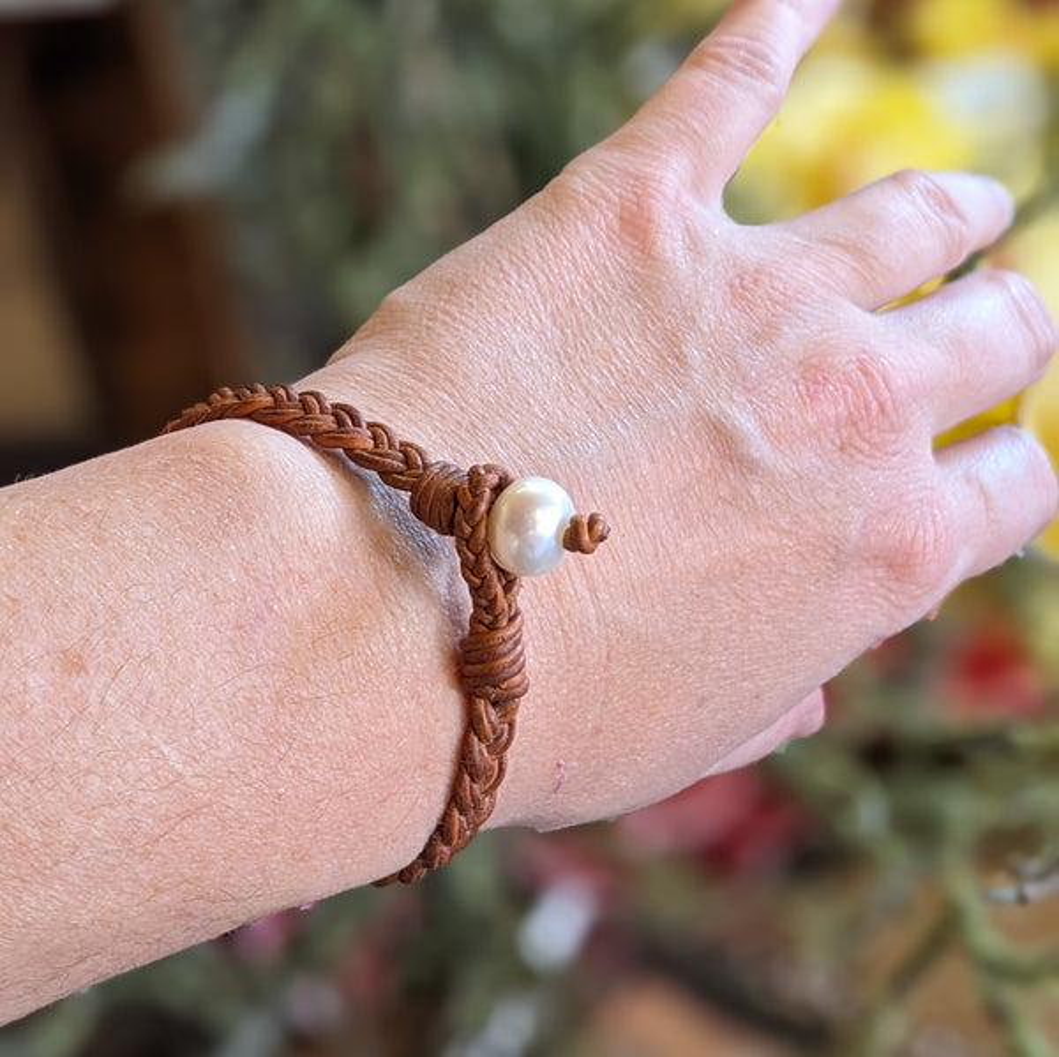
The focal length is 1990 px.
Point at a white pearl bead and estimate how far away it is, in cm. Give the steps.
Location: (530, 526)
Edge pixels: (518, 576), (542, 477)
Size in pixels = √((542 − 518)² + (576 − 477)²) = 102 px
True size ≈ 1.2 cm
Distance = focal length × true size ÷ size in pixels = 1990 × 1.2 ÷ 102 = 23.4 cm
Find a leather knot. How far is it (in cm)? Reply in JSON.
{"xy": [438, 496], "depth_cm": 23.7}
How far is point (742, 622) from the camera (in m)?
0.260
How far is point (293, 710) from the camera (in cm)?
23.5
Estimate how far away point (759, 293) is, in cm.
27.2
